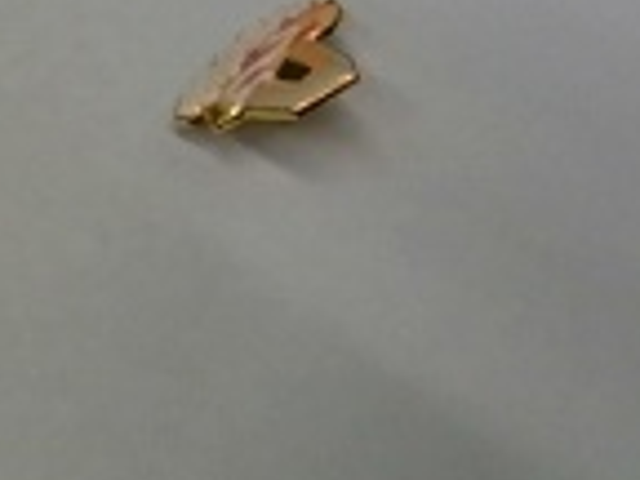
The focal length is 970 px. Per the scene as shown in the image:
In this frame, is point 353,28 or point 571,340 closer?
point 571,340

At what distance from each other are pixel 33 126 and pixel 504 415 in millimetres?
93

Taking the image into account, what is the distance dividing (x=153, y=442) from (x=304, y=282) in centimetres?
3.4

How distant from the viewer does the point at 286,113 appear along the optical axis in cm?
15.8

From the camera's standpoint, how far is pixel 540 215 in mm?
160

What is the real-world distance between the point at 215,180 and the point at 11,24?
0.177 feet

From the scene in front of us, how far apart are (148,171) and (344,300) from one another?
4.1 cm

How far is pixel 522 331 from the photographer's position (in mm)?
149

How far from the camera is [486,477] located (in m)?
0.138

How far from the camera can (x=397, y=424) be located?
0.464 ft

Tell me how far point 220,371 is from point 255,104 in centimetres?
4.5

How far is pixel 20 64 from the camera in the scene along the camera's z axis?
0.574 feet

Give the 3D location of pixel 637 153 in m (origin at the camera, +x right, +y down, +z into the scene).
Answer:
(0.054, -0.015, 0.166)

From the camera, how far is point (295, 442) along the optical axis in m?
0.140

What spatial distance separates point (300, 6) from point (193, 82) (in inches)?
0.99

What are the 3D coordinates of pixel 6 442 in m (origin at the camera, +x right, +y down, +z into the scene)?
(-0.045, 0.029, 0.139)

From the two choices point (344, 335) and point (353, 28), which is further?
point (353, 28)

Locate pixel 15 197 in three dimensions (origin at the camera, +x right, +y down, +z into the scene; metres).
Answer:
(-0.051, -0.007, 0.160)

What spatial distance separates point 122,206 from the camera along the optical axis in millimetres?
160

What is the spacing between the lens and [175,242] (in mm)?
156
